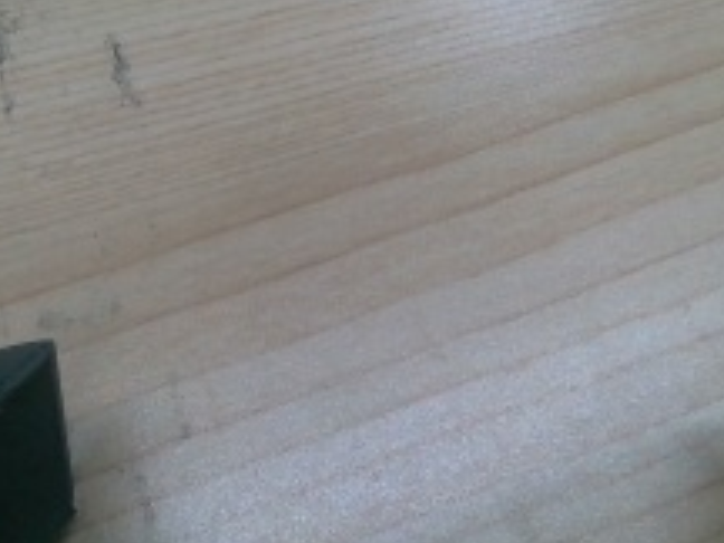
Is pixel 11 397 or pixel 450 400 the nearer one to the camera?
pixel 11 397

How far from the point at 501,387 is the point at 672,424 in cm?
2.5

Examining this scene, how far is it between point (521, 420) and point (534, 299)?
2.0cm

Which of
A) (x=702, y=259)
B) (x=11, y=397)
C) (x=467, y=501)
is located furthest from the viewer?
(x=702, y=259)

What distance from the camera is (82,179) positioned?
0.402ft

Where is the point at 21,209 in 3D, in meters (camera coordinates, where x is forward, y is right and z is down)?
(0.119, -0.056, -0.010)

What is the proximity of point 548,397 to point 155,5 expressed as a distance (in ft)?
0.34

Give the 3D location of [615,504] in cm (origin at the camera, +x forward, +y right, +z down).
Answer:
(9.8, 3.4, 3.2)

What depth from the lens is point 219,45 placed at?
0.455ft

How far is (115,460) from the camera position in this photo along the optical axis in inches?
3.88

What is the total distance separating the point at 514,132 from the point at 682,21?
44 mm

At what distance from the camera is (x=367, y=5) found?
5.70 inches

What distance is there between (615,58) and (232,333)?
87 mm

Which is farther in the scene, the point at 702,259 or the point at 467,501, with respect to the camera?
the point at 702,259

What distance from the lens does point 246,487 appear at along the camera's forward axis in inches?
3.83

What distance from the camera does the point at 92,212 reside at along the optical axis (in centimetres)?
11.9

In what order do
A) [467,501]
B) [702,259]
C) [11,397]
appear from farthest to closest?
[702,259]
[467,501]
[11,397]

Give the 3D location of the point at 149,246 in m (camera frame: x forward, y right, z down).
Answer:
(0.116, -0.034, -0.004)

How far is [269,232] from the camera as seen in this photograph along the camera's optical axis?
11.8 centimetres

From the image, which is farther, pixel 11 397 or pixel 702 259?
pixel 702 259

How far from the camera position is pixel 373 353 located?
10.8 centimetres

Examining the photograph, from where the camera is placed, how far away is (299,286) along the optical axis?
0.11m
